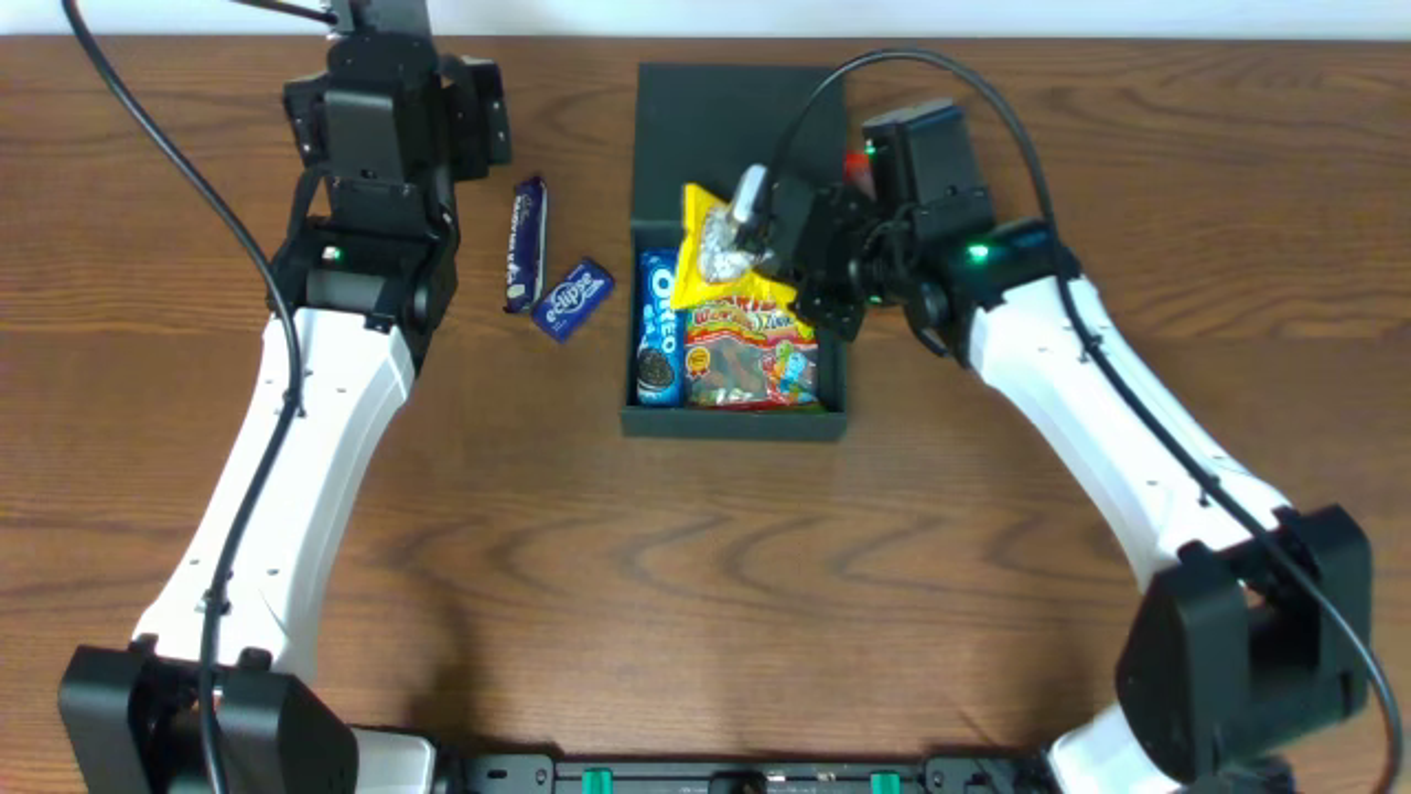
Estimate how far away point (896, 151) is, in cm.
61.5
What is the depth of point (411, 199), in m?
0.54
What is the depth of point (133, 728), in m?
0.43
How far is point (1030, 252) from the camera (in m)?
0.56
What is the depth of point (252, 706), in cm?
39.3
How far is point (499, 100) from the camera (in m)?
0.67
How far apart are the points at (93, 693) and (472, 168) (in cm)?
39.8
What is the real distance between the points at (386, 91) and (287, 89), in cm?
17.0
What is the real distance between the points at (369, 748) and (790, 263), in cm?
41.7
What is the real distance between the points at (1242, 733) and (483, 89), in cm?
56.7
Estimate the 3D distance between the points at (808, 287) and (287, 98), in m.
0.36
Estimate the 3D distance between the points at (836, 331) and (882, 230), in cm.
8.6
